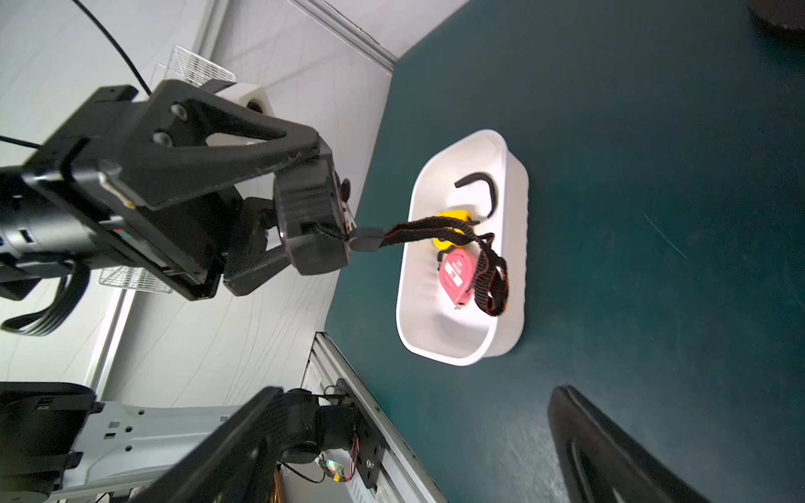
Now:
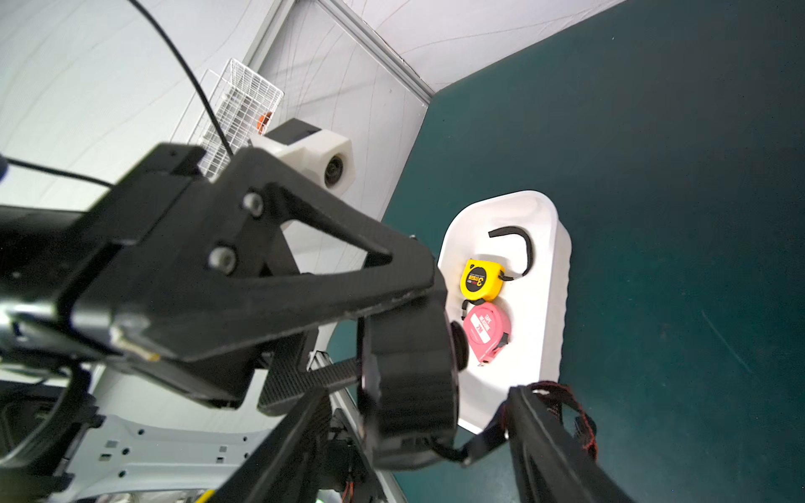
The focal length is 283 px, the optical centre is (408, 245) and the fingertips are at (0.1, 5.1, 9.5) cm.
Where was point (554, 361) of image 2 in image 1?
[519, 287]
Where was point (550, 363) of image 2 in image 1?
[514, 289]
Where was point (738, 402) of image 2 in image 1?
[676, 287]
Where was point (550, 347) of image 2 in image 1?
[513, 274]
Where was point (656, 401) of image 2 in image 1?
[608, 303]
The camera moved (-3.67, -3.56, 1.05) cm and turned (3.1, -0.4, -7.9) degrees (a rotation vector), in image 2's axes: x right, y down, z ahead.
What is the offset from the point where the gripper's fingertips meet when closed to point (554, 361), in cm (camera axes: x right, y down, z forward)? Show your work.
Match in image 1: (519, 287)
Lens distortion: small, but non-square pixels can throw off triangulation
Depth by eye ≈ 28.2 cm
Right of the camera ≈ 14.6 cm
Down from the camera ≈ 10.7 cm
From the fingertips = (right, down, depth) − fingertips = (14.6, 10.7, 28.2) − (0.1, 5.1, 9.5) = (14.5, 5.6, 18.7) cm
Between the fingers? no
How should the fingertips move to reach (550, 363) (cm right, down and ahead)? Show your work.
Match in image 1: (514, 289)
Lens distortion: small, but non-square pixels can throw off triangulation
Depth by eye ≈ 27.1 cm
Right of the camera ≈ 13.5 cm
Down from the camera ≈ 10.5 cm
From the fingertips = (right, down, depth) − fingertips = (13.5, 10.5, 27.1) − (0.1, 5.1, 9.5) = (13.4, 5.4, 17.6) cm
Between the fingers? no
